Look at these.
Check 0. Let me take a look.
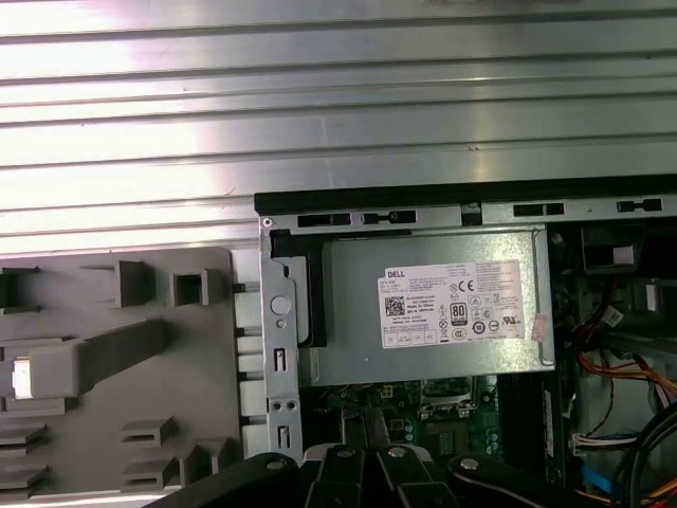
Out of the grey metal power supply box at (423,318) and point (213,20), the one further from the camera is point (213,20).
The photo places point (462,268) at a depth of 8.8 in.
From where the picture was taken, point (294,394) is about 8.1 in away.
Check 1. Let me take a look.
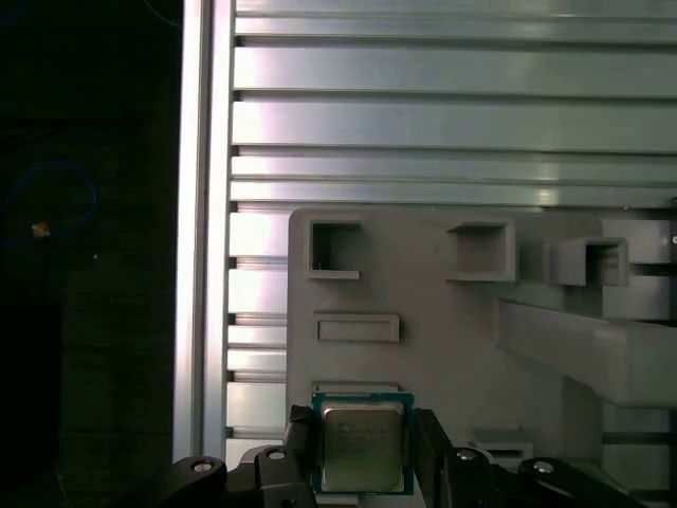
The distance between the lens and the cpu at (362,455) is 5.8 in.
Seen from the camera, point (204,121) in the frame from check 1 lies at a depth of 11.8 in.
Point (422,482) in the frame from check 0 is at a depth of 3.5 in.
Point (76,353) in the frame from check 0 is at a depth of 9.2 in.
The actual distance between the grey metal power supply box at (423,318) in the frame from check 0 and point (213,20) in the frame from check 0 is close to 13.6 in.
